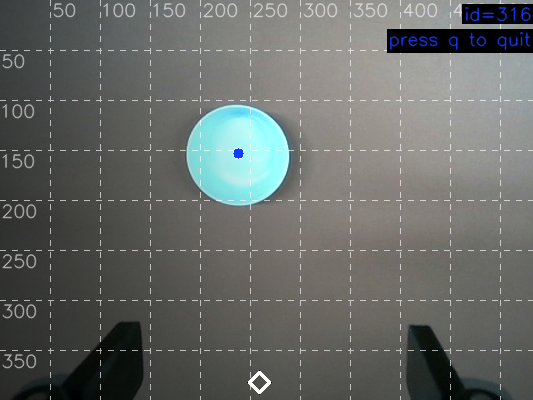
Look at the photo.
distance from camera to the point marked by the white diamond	65 centimeters.
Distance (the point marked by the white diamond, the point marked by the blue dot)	33 centimeters.
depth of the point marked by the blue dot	58 centimeters.
